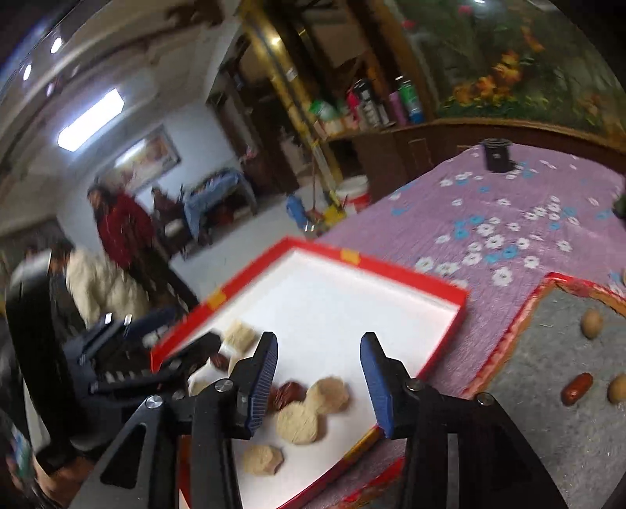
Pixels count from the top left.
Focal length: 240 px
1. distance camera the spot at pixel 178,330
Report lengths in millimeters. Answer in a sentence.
The camera sees the spot at pixel 178,330 at a depth of 275 millimeters.
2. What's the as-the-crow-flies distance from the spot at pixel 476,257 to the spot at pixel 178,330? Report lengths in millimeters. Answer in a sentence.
From the spot at pixel 476,257 to the spot at pixel 178,330 it is 368 millimeters.
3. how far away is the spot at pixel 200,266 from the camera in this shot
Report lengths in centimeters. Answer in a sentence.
In camera coordinates, the spot at pixel 200,266 has a depth of 285.4 centimeters.
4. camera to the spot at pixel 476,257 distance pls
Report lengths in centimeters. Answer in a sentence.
Measured from the camera, the spot at pixel 476,257 is 21.9 centimeters away.
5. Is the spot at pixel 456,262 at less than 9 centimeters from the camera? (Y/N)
N
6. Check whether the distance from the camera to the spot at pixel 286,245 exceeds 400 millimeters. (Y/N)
N
